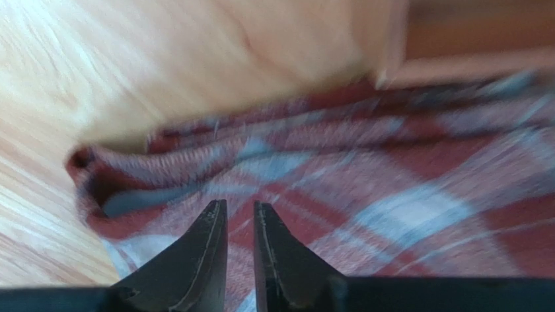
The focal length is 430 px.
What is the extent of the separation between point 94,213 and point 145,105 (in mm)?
60

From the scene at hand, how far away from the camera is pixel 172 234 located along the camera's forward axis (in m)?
0.170

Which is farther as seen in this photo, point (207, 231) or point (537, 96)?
point (537, 96)

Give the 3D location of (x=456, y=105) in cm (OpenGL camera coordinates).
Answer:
(7.0, 2.0, -17.3)

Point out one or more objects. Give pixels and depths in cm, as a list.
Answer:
- plaid cloth (439, 182): 18.6 cm

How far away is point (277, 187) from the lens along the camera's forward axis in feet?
0.600

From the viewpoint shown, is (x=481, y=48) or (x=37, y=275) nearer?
(x=481, y=48)

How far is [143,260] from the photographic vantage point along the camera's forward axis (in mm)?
184

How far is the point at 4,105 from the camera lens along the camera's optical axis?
194mm

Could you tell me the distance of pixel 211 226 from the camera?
0.113 meters

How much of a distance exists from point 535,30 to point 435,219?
0.298ft

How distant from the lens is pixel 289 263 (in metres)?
0.088

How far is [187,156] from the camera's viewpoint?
165mm

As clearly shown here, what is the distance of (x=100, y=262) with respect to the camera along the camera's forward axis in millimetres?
251

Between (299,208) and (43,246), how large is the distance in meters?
0.159

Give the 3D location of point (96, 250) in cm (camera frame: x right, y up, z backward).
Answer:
(-10.8, -5.6, -24.6)

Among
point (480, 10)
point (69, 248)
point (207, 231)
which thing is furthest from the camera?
point (69, 248)

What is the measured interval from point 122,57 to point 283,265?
0.456ft
